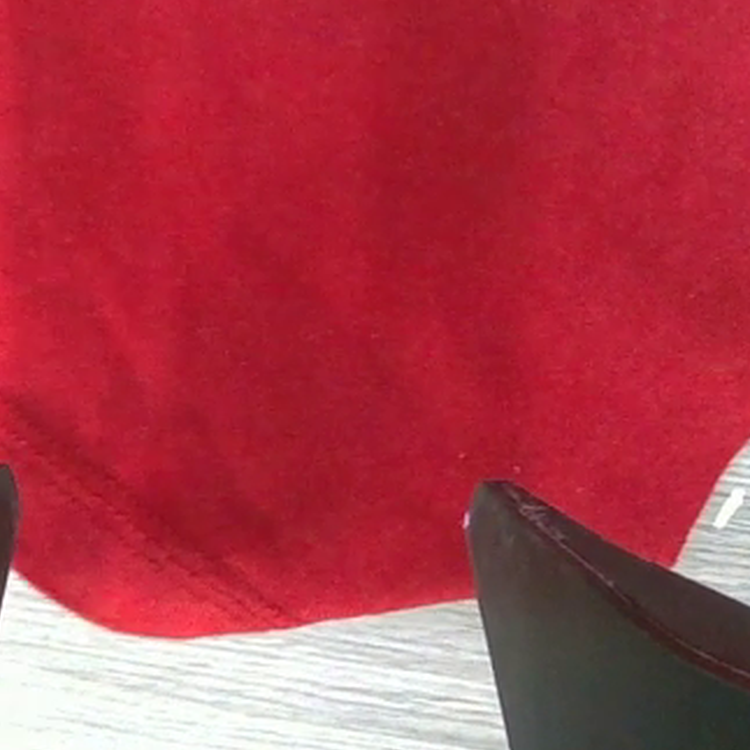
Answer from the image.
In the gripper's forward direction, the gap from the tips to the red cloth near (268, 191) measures 4.6 centimeters.
